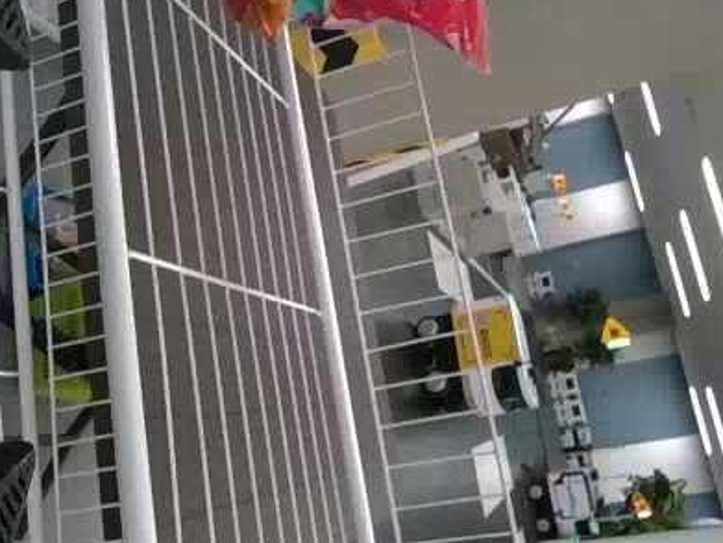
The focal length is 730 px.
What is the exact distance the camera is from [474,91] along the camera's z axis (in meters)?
2.079

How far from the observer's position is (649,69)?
7.017 ft

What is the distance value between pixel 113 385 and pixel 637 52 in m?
2.042

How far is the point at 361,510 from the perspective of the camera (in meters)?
0.498

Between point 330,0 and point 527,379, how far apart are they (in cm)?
444.4

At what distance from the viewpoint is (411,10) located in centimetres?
47.4

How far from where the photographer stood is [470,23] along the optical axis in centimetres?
49.2

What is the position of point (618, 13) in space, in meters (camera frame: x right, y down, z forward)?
(0.629, -0.636, 1.800)

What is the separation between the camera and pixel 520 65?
6.483 ft

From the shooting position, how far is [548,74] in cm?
205.7

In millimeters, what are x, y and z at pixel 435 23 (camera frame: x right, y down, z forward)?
(49, -165, 482)

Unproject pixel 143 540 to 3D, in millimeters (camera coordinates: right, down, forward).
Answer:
(-81, 101, 269)

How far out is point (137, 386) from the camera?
27.8cm

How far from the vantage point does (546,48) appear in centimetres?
191.0
